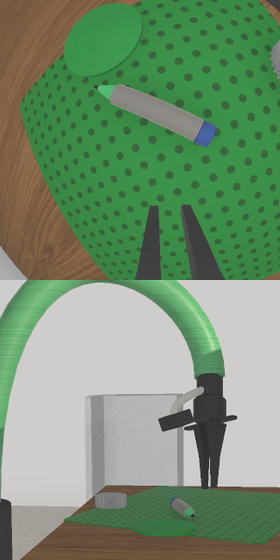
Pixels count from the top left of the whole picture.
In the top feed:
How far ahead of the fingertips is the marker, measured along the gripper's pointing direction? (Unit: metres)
0.028 metres.
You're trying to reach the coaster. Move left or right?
Left, judging by the image.
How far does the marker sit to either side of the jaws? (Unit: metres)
Estimate: 0.007 metres left.
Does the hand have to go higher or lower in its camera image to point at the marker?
Up, in the camera frame.
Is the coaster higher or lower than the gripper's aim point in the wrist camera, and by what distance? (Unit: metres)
0.137 metres up.
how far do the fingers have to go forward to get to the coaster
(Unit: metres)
Roughly 0.071 metres.
